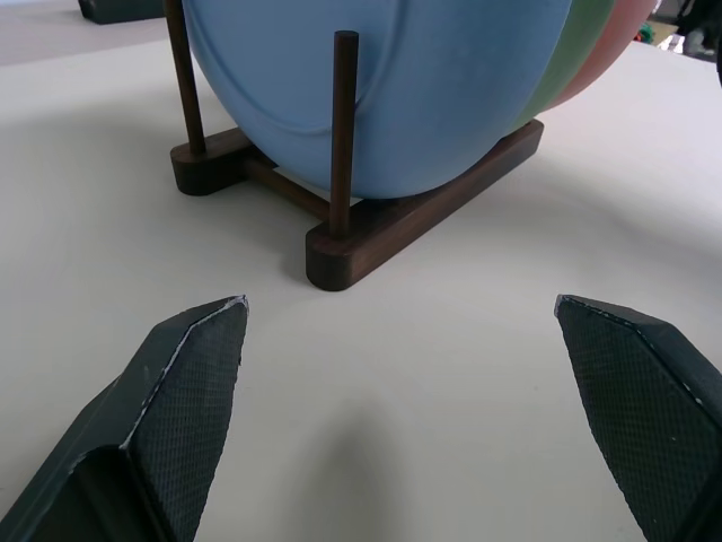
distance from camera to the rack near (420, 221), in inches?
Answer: Close to 8.7 inches.
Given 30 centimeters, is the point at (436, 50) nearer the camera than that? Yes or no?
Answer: Yes.
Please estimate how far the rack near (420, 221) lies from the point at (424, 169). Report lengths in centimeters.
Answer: I get 4.7 centimeters.
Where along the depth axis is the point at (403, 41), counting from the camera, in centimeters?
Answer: The camera is 13.7 centimeters from the point at (403, 41).
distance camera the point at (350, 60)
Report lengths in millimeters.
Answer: Its depth is about 144 millimeters.
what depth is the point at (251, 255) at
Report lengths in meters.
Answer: 0.205 meters.
